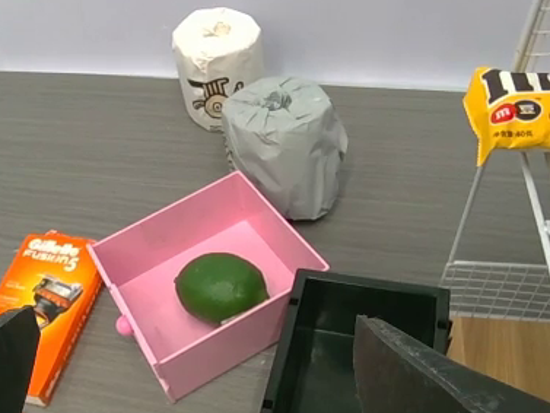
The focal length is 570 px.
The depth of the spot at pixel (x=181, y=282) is 0.507 m.
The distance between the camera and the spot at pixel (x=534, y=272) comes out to 0.477 m.
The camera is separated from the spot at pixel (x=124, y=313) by 0.457 m.
